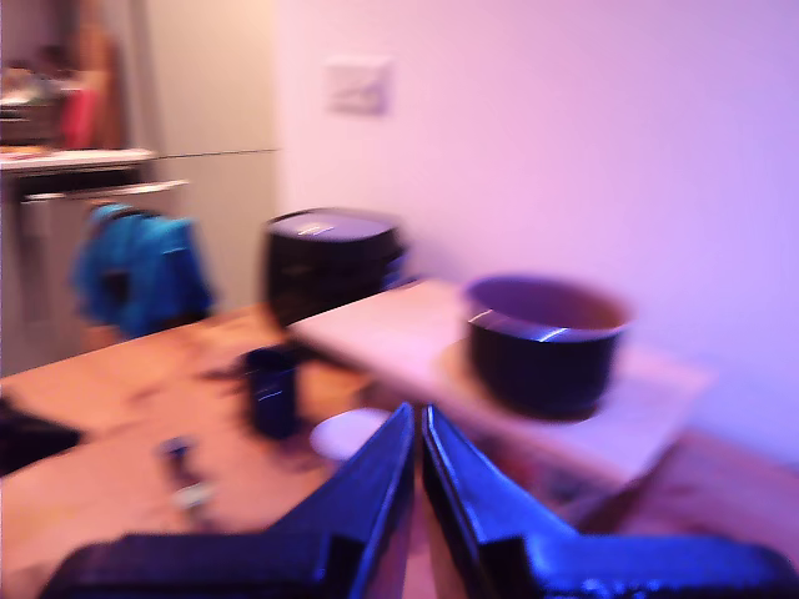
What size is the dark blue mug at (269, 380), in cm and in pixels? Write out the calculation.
Actual size ~ 11.9 cm
Edges: (269, 347), (271, 437)
Apparent size = sqrt((271 - 269)**2 + (437 - 347)**2) = 90 px
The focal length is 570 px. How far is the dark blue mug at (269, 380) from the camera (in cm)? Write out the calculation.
Distance from the camera = focal length * actual size / apparent size = 570 * 11.9 / 90 = 75.4 cm
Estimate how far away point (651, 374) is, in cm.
65.7
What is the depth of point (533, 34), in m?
0.81
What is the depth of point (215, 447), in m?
0.71
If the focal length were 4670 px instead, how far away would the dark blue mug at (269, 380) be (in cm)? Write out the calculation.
Distance from the camera = focal length * actual size / apparent size = 4670 * 11.9 / 90 = 617.5 cm
